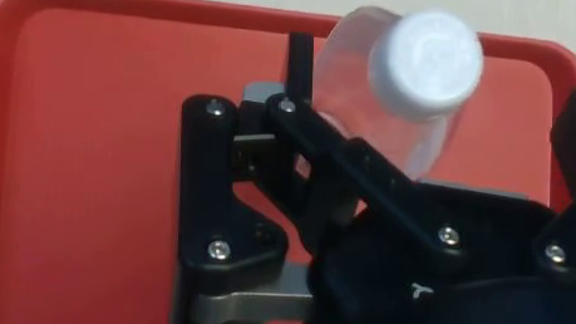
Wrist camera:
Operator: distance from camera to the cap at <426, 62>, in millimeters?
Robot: Roughly 236 mm from the viewpoint.
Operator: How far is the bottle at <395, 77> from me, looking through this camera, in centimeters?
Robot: 23.4 cm.
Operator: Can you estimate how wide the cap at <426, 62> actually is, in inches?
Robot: Somewhere near 1.4 in.
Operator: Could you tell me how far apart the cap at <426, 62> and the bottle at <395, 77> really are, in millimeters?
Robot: About 11 mm, straight-line.
